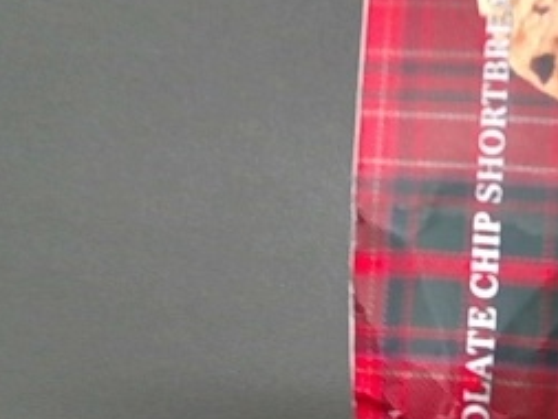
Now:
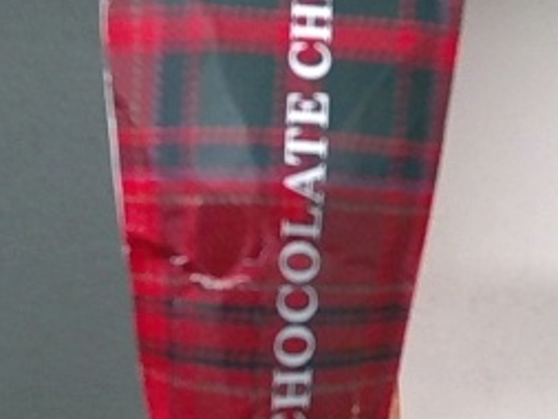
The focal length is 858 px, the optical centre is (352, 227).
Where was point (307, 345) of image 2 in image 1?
moved
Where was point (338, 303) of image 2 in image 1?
moved
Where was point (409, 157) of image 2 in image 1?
moved
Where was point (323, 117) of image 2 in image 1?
moved
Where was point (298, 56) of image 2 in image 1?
moved
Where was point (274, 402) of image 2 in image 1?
moved
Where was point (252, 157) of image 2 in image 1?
moved
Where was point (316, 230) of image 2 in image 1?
moved
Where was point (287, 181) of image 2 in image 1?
moved
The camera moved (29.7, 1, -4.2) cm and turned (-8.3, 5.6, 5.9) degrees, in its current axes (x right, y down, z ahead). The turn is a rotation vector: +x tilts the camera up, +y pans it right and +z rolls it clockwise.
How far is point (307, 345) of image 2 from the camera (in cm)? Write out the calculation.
Match in image 1: it moved, so can't triangulate
Depth: about 8.3 cm
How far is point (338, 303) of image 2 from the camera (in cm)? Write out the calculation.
Match in image 1: it moved, so can't triangulate
Depth: about 8.3 cm
